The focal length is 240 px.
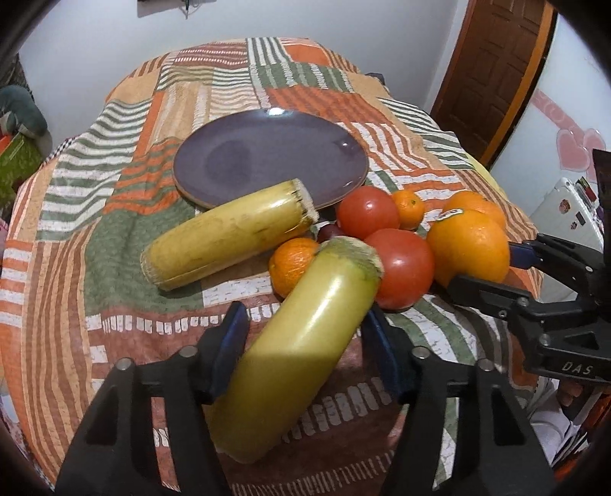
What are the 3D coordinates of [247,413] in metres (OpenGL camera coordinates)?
(-0.022, -0.062, -0.069)

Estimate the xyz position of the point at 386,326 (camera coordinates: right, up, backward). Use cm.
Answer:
(3.4, -3.4, -9.2)

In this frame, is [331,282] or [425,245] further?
[425,245]

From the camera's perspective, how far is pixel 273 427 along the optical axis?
2.71 inches

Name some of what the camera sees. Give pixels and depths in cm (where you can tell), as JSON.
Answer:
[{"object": "purple plate", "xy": [267, 153], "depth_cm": 22.4}, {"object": "small dark fruit", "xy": [330, 232]}, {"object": "wooden door", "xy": [489, 76]}]

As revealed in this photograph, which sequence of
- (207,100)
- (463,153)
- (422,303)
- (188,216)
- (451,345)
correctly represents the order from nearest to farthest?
(451,345) < (422,303) < (188,216) < (207,100) < (463,153)

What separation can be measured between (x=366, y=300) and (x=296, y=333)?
3.4 centimetres

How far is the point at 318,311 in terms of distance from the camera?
9.0cm

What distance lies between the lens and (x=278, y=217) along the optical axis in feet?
0.400

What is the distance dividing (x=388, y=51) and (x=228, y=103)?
165.3 cm

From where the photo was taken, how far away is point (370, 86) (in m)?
0.457

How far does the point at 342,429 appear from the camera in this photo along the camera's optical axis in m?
0.082

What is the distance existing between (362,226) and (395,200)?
48mm

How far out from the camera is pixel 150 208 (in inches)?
6.94

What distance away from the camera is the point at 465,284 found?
0.109 m

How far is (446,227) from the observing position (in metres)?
0.120

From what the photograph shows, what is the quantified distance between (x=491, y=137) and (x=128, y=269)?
212.2 cm

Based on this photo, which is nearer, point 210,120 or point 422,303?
point 422,303
